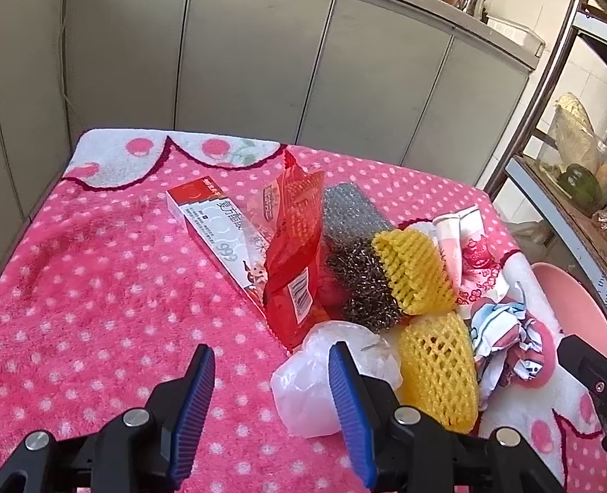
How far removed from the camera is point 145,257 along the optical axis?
0.755 feet

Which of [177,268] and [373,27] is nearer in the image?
[177,268]

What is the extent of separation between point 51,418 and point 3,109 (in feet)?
2.54

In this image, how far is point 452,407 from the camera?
170mm

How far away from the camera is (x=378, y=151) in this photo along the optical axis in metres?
1.16

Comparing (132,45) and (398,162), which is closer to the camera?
(132,45)

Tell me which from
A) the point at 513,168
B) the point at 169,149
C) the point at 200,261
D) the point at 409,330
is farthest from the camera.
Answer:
the point at 513,168

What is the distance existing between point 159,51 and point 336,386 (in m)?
1.01

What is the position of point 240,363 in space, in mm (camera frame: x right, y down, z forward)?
(-37, 69, 194)

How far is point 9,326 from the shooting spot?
0.15 m

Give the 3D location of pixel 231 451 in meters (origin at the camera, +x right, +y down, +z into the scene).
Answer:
(-0.036, 0.105, 0.153)

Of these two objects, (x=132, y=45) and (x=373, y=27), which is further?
(x=373, y=27)

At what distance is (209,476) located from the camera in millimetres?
139

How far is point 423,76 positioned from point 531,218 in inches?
23.61

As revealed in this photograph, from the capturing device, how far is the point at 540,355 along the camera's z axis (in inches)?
7.03

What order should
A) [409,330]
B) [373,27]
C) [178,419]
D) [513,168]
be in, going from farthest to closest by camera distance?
[373,27]
[513,168]
[409,330]
[178,419]

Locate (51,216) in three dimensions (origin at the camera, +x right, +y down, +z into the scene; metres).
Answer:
(-0.200, -0.027, 0.223)

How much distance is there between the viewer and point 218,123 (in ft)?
3.31

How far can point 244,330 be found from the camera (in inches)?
8.35

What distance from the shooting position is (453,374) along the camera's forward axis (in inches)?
7.07

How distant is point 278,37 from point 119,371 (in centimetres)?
94.7

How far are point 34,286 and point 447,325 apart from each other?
0.898 feet

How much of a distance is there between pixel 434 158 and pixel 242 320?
1.18 metres
